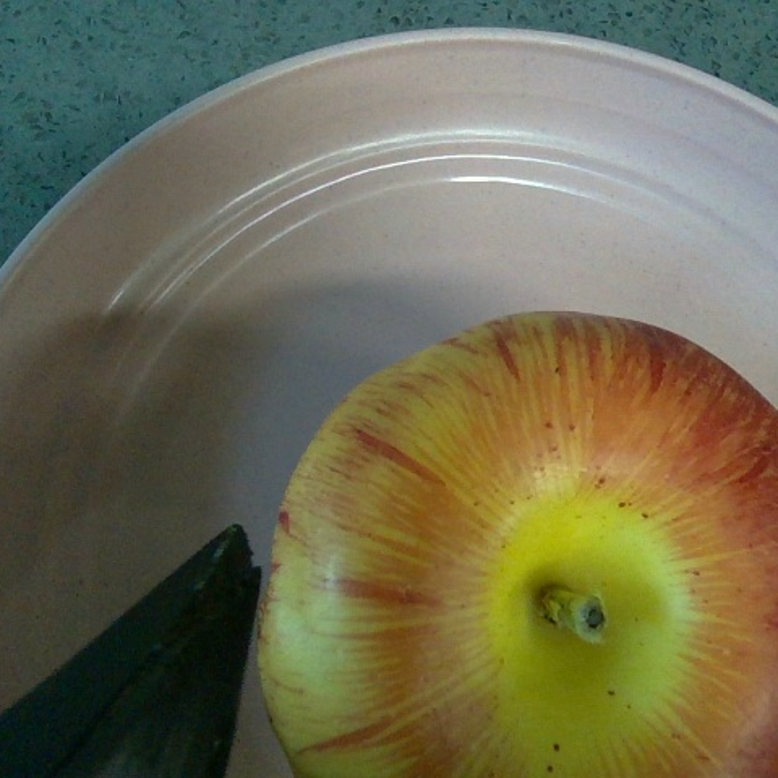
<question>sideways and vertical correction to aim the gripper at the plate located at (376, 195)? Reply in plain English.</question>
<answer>Jog 2.2 cm to the left and 3.7 cm up.</answer>
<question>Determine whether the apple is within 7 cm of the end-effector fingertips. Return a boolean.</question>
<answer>true</answer>
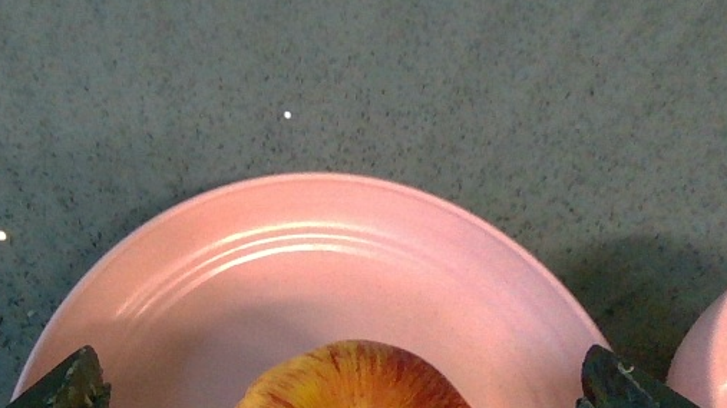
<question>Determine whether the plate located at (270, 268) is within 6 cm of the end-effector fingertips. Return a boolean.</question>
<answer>false</answer>
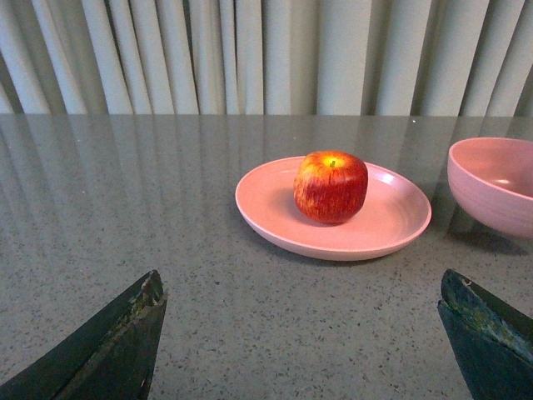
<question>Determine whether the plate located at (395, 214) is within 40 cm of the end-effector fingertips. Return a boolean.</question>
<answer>true</answer>
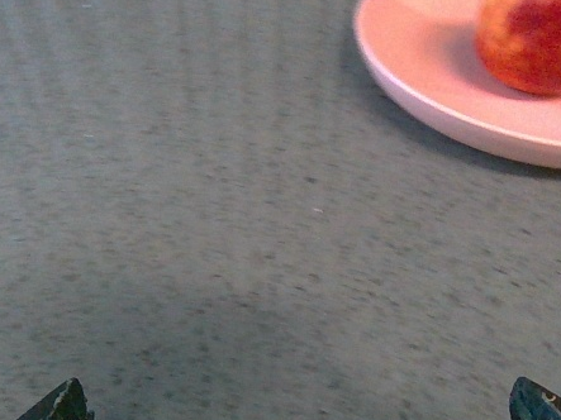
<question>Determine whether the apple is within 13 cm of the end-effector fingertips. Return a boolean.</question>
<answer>false</answer>
